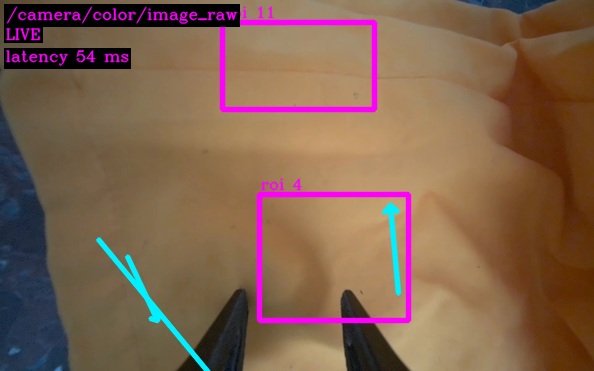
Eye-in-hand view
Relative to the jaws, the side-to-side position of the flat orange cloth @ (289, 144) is 0.2 cm to the left.
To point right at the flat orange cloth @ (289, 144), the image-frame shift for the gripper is up.
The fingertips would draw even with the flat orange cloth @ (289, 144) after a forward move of 4.0 cm.
